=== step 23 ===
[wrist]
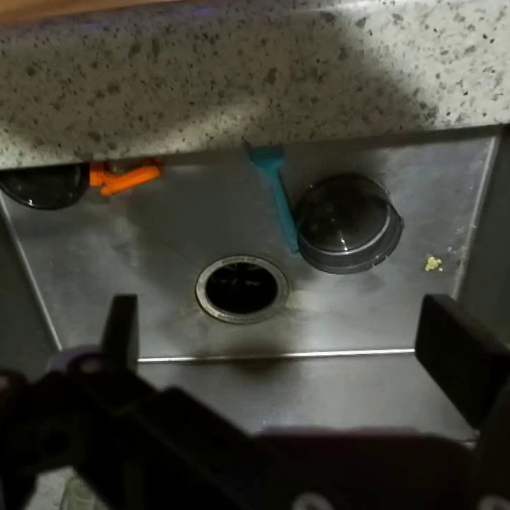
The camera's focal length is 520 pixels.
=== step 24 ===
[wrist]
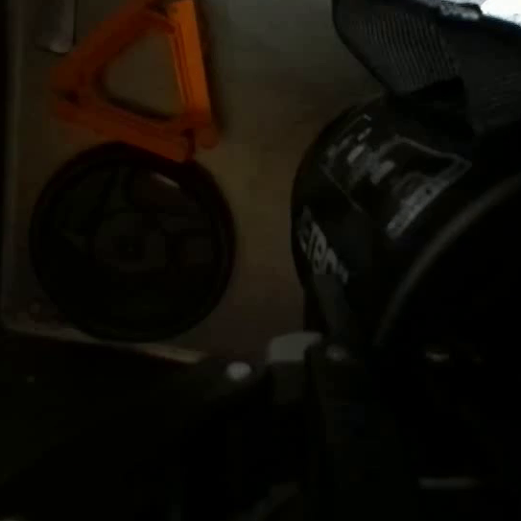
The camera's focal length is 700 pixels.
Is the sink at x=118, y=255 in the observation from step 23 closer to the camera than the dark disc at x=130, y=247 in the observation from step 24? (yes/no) no
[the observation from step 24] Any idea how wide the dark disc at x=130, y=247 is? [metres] 0.108
